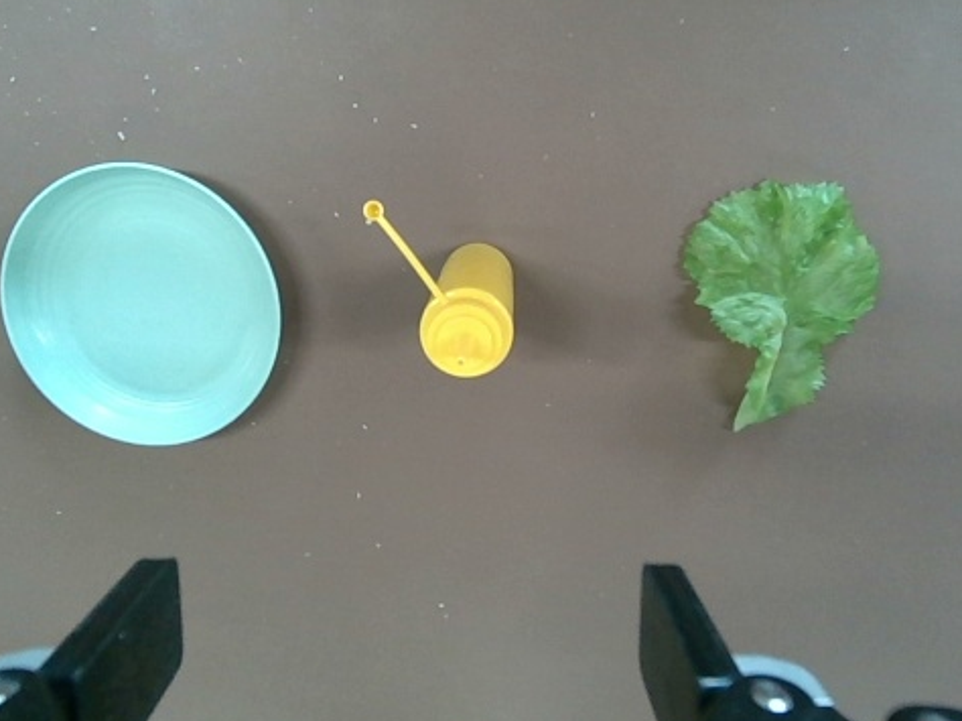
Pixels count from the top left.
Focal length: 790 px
Sideways direction for the green lettuce leaf to reach alignment with the gripper, in image terms: left.
In the camera's frame, moving the green lettuce leaf at column 782, row 267 to where the yellow squeeze bottle at column 467, row 323 is takes 20.5 centimeters left, 3.3 centimeters down and 12.2 centimeters back.
